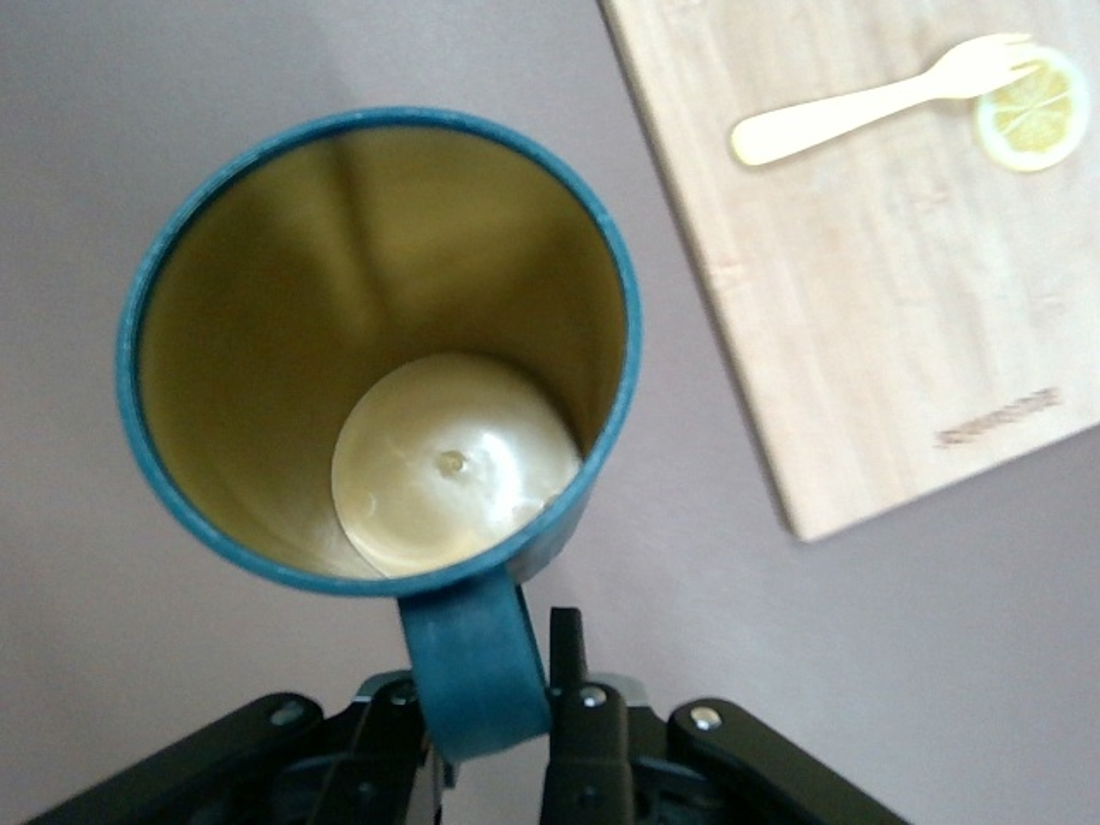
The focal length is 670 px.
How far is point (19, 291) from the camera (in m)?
0.32
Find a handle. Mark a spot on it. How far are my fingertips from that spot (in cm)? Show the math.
Where the fingertips would meet: pixel (513, 671), depth ~ 16.4 cm
Handle: pixel (478, 678), depth ~ 10.3 cm
Ahead = object depth - fingertip depth = 10.3 - 16.4 = -6.1 cm
Right of the fingertips ~ -0.2 cm
Down from the fingertips ~ -2.2 cm
Total distance = sqrt(ahead**2 + right**2 + down**2) = sqrt((-6.1)**2 + (-0.2)**2 + (-2.2)**2) = 6.5 cm
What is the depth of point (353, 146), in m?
0.11
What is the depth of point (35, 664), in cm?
33.0
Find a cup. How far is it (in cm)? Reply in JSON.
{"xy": [375, 244], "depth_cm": 13.7}
